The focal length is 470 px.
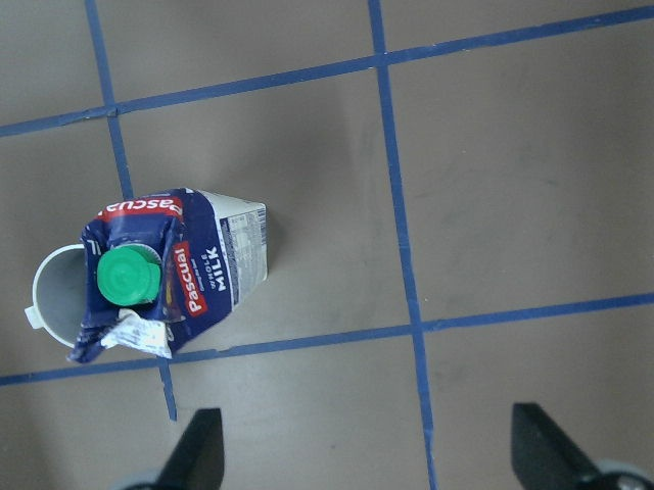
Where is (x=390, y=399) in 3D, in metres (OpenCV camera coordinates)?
(0.055, 0.150, 0.448)

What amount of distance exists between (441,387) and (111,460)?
343 mm

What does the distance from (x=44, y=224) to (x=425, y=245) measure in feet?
1.17

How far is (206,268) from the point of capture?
29.4 cm

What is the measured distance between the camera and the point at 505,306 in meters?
0.43

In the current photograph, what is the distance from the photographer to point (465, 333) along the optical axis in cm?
43.2

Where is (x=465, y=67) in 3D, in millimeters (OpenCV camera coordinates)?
(111, -146, 395)

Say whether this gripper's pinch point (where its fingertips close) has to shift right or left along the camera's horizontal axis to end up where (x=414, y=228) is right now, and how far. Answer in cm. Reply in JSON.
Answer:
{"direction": "right", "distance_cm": 6.2}

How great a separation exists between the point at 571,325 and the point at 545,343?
0.03 meters

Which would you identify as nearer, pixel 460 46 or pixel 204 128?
pixel 460 46

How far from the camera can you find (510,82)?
394mm

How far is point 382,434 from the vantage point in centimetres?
45.5

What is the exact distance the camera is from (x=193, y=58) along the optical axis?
1.346 feet

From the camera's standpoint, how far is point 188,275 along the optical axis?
0.895 ft

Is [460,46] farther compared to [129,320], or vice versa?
[460,46]

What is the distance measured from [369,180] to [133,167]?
0.21 m

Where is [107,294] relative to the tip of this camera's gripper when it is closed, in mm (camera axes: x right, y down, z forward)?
(-127, -33, 84)

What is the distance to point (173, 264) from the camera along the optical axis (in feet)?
0.84

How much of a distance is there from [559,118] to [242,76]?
0.893ft

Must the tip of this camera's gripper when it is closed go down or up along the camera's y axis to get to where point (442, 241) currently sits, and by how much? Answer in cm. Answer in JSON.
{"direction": "up", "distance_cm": 6.0}

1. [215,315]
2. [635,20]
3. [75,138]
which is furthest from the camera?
[75,138]

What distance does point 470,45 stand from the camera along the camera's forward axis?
1.286 ft

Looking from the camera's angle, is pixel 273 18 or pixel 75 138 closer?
pixel 273 18

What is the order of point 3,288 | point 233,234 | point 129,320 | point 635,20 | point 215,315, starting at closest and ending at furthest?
point 129,320, point 215,315, point 233,234, point 635,20, point 3,288

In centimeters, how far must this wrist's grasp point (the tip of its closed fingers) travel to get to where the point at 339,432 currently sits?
32.3

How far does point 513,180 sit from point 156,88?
322 mm

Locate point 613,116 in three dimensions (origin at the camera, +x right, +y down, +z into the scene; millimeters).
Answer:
(234, -105, 393)
